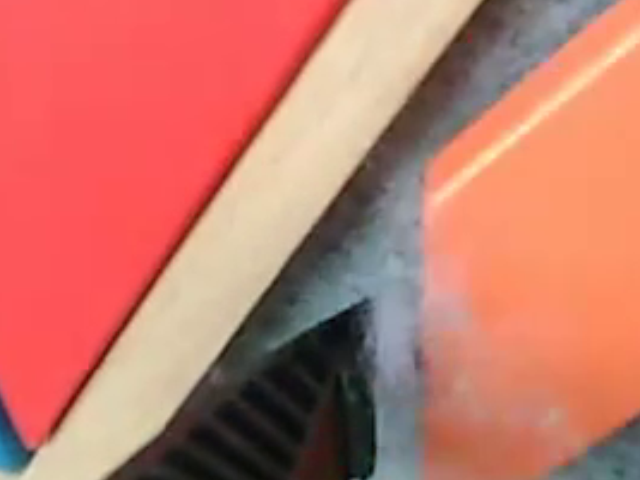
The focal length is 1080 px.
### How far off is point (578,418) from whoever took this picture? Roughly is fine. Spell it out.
Twelve centimetres

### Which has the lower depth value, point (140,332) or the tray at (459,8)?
The tray at (459,8)

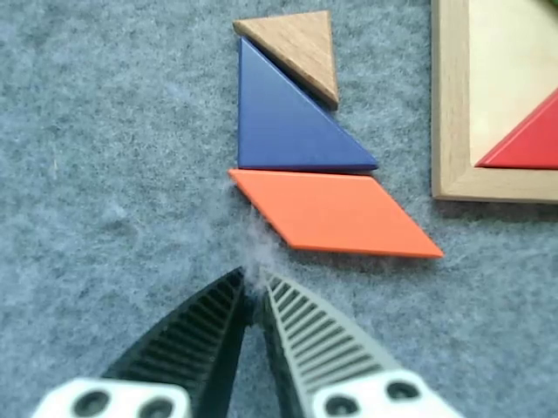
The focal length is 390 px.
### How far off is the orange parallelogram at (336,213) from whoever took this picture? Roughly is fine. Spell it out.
Thirteen centimetres

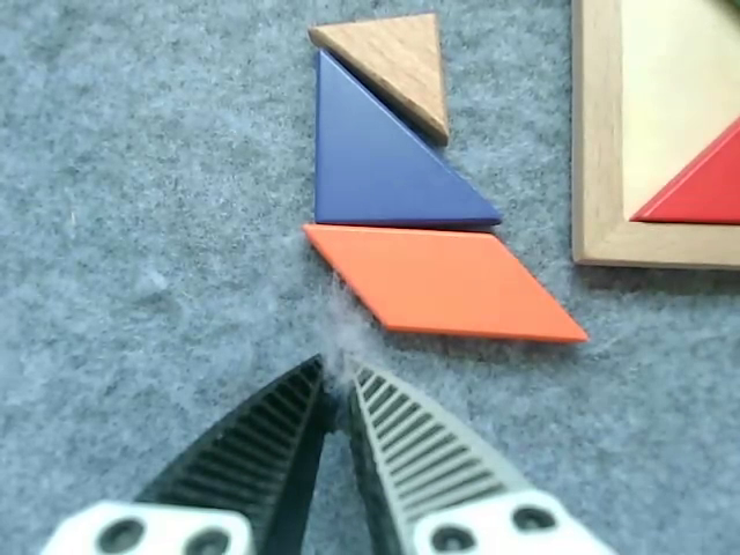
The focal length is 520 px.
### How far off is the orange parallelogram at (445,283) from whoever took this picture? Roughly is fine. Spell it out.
Thirteen centimetres

